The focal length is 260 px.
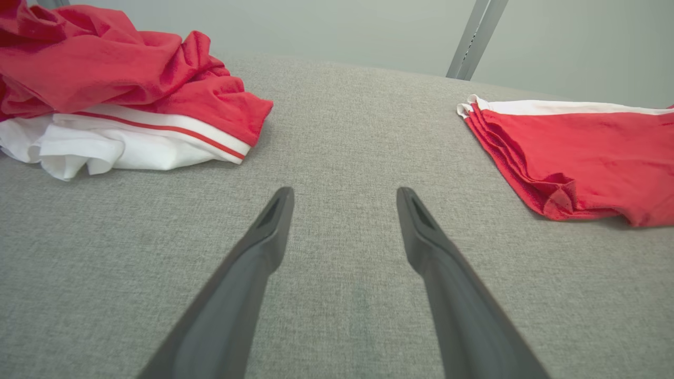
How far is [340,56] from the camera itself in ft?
2.184

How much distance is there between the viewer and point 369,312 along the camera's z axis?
13.9 centimetres

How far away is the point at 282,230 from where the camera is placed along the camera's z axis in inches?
3.43

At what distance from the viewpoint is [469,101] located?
0.312 metres

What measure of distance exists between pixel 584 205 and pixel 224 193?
0.260 m

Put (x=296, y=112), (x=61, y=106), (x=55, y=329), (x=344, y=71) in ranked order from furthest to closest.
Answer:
1. (x=344, y=71)
2. (x=296, y=112)
3. (x=61, y=106)
4. (x=55, y=329)

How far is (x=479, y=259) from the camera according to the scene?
16.5cm

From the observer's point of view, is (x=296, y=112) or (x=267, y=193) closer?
(x=267, y=193)

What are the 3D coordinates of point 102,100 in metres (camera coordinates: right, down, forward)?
(-0.158, -0.055, 0.167)

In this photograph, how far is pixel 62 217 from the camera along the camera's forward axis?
153 millimetres

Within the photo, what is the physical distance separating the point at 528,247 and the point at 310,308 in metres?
0.153

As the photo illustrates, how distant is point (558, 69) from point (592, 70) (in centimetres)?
10.1

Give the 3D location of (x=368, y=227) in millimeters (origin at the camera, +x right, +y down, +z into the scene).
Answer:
(21, 30, 171)

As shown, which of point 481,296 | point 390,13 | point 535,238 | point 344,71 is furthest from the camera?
point 390,13

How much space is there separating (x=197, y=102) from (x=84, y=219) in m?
0.103

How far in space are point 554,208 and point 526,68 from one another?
2.268 ft

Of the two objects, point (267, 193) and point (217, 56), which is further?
point (217, 56)

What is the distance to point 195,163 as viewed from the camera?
18.3 centimetres

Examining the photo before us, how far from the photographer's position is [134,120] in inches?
7.43

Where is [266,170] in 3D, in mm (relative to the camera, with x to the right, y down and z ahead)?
(-53, -8, 195)

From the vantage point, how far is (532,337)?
139 mm

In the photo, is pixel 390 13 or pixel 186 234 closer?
pixel 186 234

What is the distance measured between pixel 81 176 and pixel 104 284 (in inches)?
3.63
